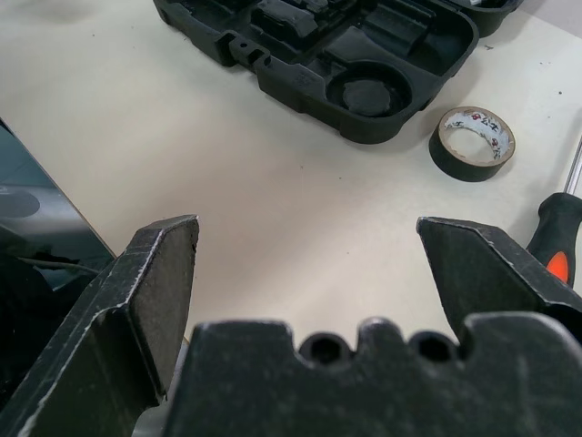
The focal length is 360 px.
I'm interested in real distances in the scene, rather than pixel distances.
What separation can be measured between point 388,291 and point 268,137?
13.8cm

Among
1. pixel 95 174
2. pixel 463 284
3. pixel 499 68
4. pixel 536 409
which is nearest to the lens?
pixel 536 409

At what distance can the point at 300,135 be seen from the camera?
0.885 feet

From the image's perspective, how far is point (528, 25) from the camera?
334 millimetres

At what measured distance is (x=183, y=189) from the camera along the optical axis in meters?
0.242

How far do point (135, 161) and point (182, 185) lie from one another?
1.58 inches

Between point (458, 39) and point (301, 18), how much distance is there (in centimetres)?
13.1

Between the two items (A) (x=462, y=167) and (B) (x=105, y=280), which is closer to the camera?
(B) (x=105, y=280)

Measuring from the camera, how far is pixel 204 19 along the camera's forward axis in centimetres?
30.4

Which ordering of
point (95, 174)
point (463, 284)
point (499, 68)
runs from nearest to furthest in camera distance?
point (463, 284)
point (95, 174)
point (499, 68)

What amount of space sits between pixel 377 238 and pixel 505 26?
0.265m

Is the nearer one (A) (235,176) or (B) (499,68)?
(A) (235,176)

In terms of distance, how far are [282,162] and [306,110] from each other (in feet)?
0.148

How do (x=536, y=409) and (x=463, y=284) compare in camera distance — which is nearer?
(x=536, y=409)

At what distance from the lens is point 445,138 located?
0.252 meters

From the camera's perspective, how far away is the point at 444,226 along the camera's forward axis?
0.292ft

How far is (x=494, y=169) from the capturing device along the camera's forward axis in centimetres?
24.4

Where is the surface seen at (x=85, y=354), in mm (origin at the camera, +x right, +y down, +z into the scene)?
(-30, 21, 54)

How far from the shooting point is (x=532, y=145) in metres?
0.270

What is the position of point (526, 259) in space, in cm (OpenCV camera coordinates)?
(4.6, 0.8, 6.7)

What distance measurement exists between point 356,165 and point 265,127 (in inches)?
2.91

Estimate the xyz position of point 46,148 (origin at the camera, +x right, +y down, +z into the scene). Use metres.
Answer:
(-0.173, -0.049, 0.255)

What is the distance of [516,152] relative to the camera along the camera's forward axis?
26.7 cm
